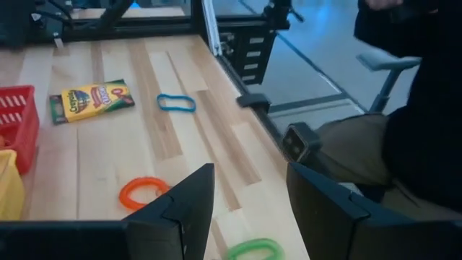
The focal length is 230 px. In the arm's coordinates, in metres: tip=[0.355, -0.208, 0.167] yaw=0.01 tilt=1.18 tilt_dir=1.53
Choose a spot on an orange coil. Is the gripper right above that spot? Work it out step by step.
Orange coil: at (138, 183)
Going straight down, the gripper lands: below the image
Error right in the image ≈ -0.107 m
Error up in the image ≈ 0.102 m
Image right, in the arm's axes = (cos(yaw), sin(yaw)) = (cos(0.01), sin(0.01)) = (1.000, 0.010)
Image up, in the arm's axes = (-sin(yaw), cos(yaw)) = (-0.010, 1.000)
Move = error right · image right + error up · image up = -0.107 · (1.000, 0.010) + 0.102 · (-0.010, 1.000) = (-0.108, 0.101) m
New position = tip + move = (0.355, -0.208) + (-0.108, 0.101) = (0.247, -0.107) m
Distance to move = √((-0.108)² + 0.101²) = 0.148 m
Lined up (within 0.02 m)? 0.148 ≥ 0.02, so no
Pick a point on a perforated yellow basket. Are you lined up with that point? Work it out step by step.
Perforated yellow basket: at (11, 187)
Going straight down, the gripper lands: below the image
Error right in the image ≈ -0.206 m
Error up in the image ≈ 0.060 m
Image right, in the arm's axes = (cos(yaw), sin(yaw)) = (cos(0.01), sin(0.01)) = (1.000, 0.010)
Image up, in the arm's axes = (-sin(yaw), cos(yaw)) = (-0.010, 1.000)
Move = error right · image right + error up · image up = -0.206 · (1.000, 0.010) + 0.060 · (-0.010, 1.000) = (-0.207, 0.058) m
New position = tip + move = (0.355, -0.208) + (-0.207, 0.058) = (0.148, -0.150) m
Distance to move = √((-0.207)² + 0.058²) = 0.215 m
Lined up (within 0.02 m)? 0.215 ≥ 0.02, so no
